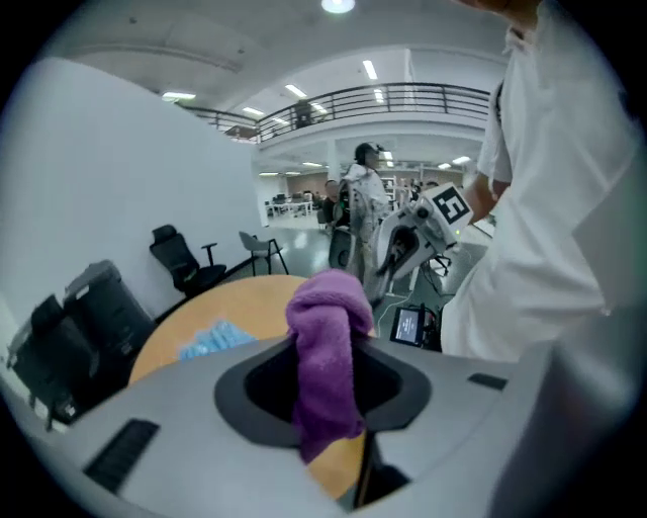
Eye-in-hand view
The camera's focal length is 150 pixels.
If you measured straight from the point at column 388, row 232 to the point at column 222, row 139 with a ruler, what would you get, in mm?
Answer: 3057 millimeters
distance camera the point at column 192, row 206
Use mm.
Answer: 1708 millimeters
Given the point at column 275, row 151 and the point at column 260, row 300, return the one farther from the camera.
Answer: the point at column 275, row 151
